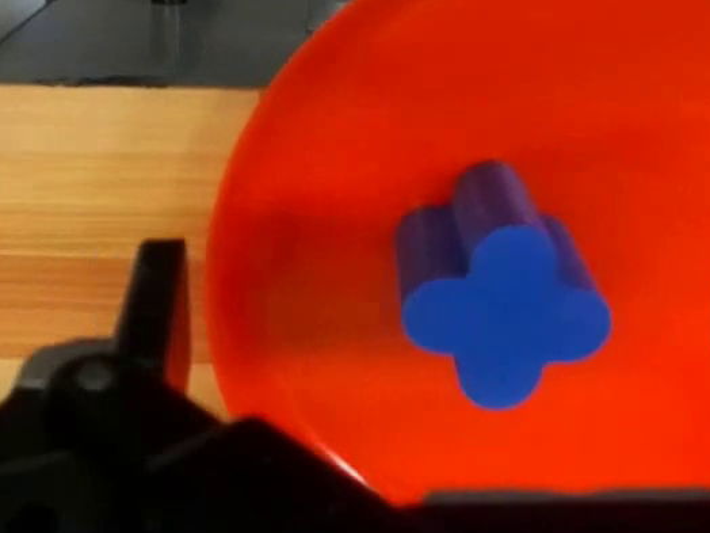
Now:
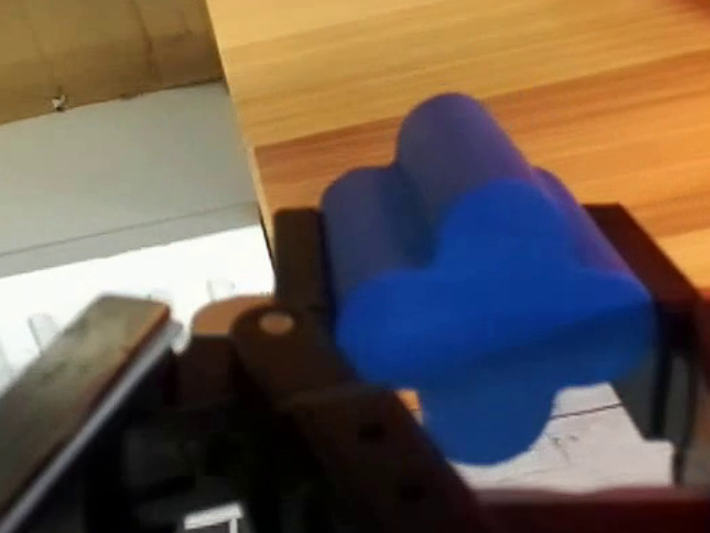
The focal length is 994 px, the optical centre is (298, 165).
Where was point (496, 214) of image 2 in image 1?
moved
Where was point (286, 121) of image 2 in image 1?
out of view
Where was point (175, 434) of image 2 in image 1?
on the gripper
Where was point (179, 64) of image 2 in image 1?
out of view
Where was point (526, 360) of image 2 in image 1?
moved
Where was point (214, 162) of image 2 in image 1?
out of view
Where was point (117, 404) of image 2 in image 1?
on the gripper
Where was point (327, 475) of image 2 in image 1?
on the gripper
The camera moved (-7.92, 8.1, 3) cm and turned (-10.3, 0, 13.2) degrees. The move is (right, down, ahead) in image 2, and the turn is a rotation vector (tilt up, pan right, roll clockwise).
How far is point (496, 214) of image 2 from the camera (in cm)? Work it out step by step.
Same point in image 1: it moved, so can't triangulate
Depth ≈ 13.4 cm
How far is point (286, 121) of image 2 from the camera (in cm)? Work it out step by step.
Same point in image 1: out of view, so can't triangulate
Depth ≈ 26.4 cm
